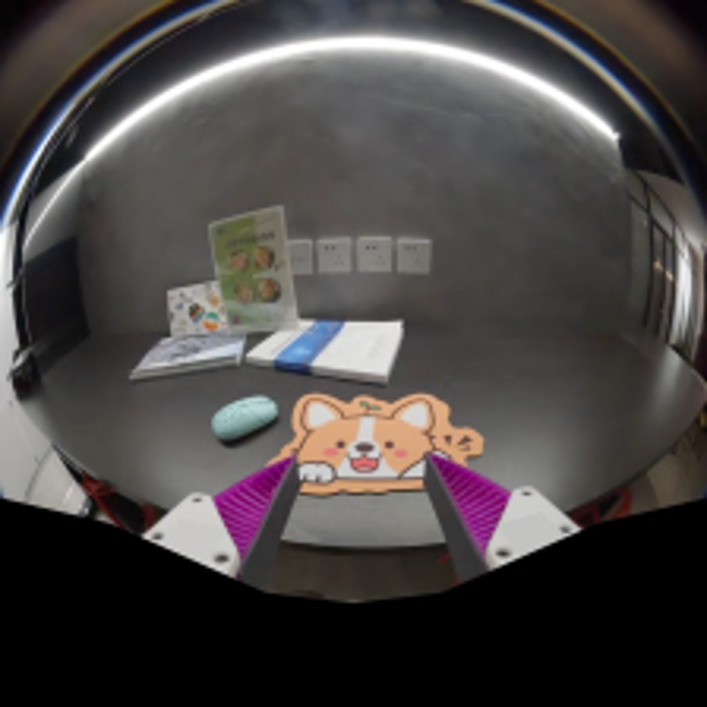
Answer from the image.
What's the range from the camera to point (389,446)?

about 0.344 meters

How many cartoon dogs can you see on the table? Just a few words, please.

One cartoon dog.

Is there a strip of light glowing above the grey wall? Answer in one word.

Yes

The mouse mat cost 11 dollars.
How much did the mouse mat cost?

The mouse mat cost 11 dollars.

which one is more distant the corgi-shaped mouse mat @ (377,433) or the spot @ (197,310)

the spot @ (197,310)

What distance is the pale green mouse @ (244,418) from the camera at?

about 0.360 meters

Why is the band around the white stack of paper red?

It's blue, not red.

